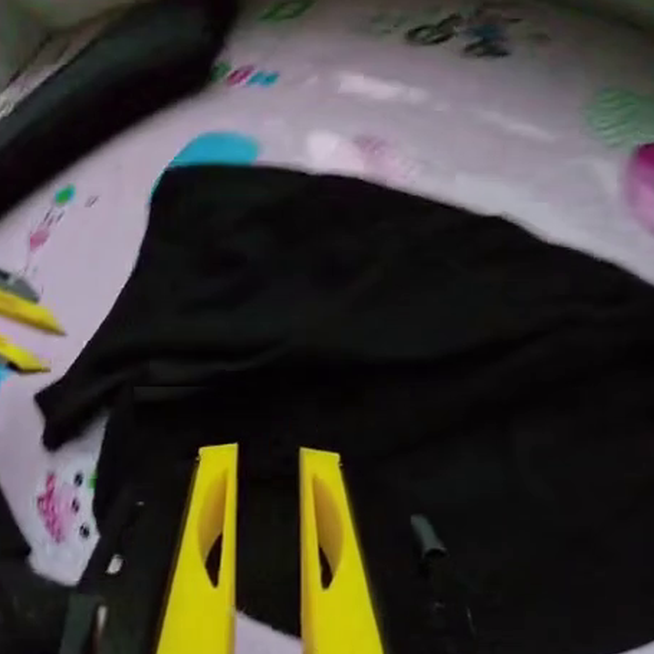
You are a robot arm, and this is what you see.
Prompt: Relative to pixel column 467, row 523, how far back does pixel column 400, row 253 sit? No need to be exact.
Response: 3 in.

Prompt: Verify: pixel column 483, row 572 has smaller depth from the camera than pixel column 571, row 355. (Y/N)
Response: Y.

Prompt: Distance of pixel column 483, row 577 from the lens? No need to be exact.
Response: 7 in.

Prompt: Hey, which is nearer the camera, pixel column 630, row 462 or pixel column 163, row 201?
Response: Pixel column 630, row 462.

